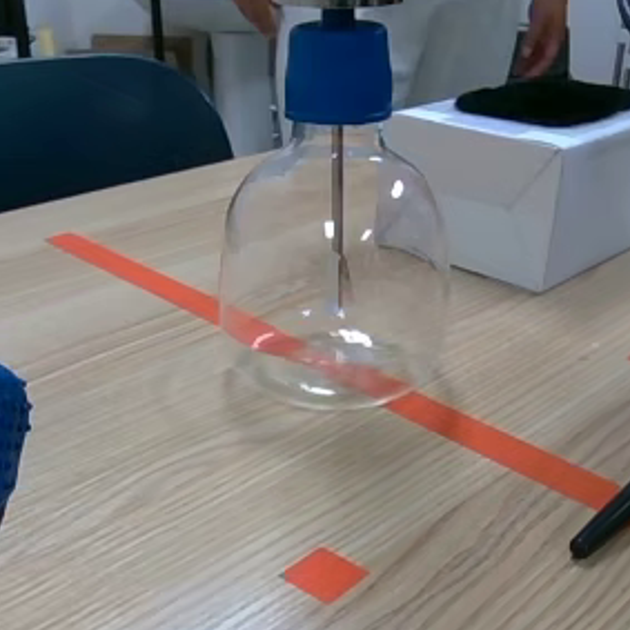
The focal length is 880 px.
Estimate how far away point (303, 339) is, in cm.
33.6
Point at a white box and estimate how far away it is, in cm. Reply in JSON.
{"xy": [539, 201], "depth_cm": 43.7}
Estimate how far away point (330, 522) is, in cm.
28.9
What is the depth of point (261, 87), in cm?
231.6
